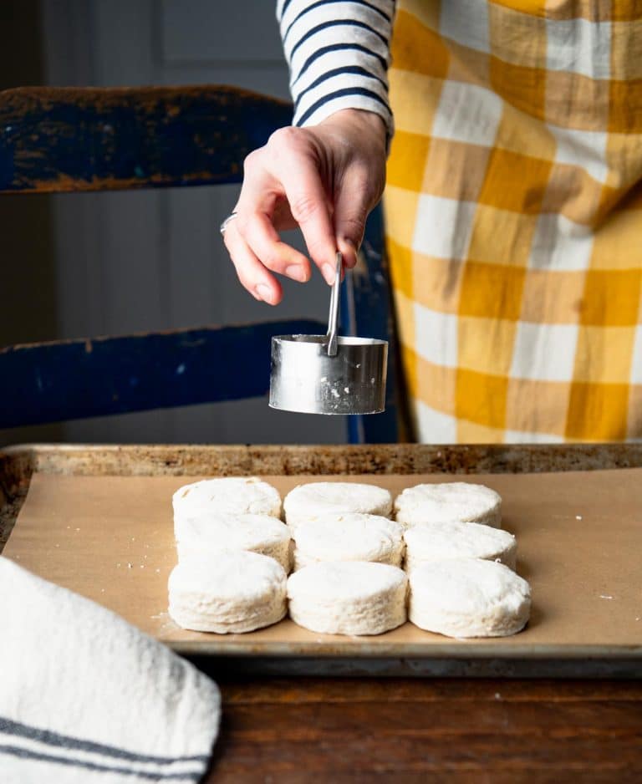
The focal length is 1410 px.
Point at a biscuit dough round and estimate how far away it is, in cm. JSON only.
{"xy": [348, 597], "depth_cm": 74.1}
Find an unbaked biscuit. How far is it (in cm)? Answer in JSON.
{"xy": [468, 598], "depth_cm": 74.4}
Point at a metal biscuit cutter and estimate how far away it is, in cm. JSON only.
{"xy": [328, 369], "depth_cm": 79.8}
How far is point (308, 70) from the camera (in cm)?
94.4
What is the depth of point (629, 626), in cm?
77.2
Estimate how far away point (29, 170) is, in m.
1.016
